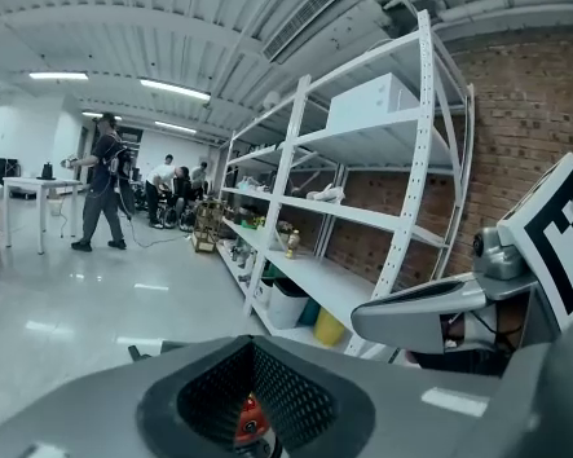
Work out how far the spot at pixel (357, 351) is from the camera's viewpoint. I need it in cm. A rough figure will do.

67 cm

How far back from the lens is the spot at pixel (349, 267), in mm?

1567 mm

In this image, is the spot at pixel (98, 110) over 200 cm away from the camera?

Yes

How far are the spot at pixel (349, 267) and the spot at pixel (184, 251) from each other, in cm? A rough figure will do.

212 cm

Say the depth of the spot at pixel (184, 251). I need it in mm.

2451 mm

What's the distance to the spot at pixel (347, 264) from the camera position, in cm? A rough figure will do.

159 cm

